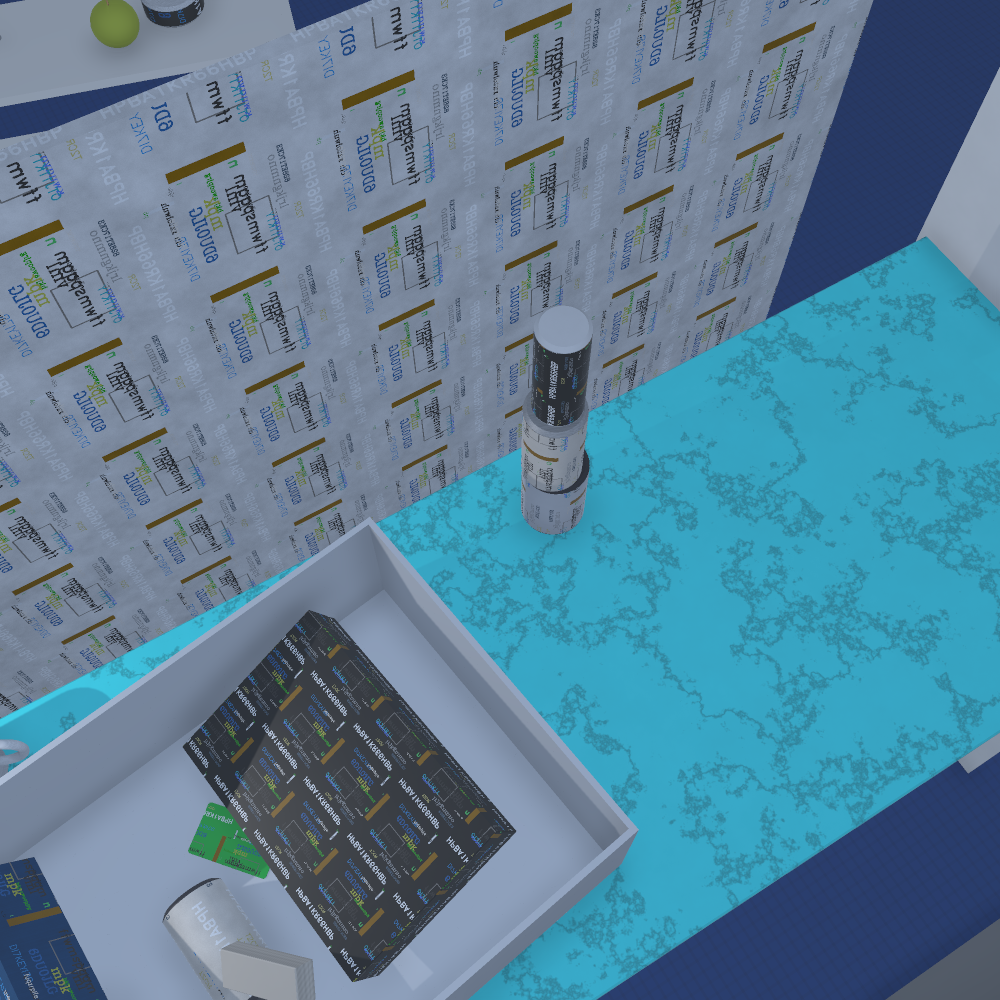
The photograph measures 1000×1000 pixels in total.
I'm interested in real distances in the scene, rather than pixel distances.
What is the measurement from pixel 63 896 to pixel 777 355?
1021mm

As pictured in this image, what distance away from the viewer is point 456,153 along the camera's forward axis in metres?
1.265

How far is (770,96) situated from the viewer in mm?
1501

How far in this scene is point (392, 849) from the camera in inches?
42.09

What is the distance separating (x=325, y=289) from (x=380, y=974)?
2.422 ft

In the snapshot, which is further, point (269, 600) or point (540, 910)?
point (269, 600)

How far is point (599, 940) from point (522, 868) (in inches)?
4.00

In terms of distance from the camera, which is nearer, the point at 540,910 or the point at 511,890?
the point at 540,910

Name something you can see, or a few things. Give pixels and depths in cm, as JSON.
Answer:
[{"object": "block", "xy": [267, 972], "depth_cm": 100.7}, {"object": "box", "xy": [346, 795], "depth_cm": 109.9}]

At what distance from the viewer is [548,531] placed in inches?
52.40

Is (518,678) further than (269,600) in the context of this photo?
Yes

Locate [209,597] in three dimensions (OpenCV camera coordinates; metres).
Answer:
(-0.445, 0.149, 1.772)

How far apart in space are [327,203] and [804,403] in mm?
623

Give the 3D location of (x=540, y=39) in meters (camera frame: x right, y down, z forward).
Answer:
(0.042, -0.476, 1.194)

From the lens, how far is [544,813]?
1.193m

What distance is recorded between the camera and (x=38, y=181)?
1005 mm

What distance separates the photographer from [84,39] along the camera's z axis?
1.633 meters

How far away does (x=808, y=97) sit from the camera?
155.1cm
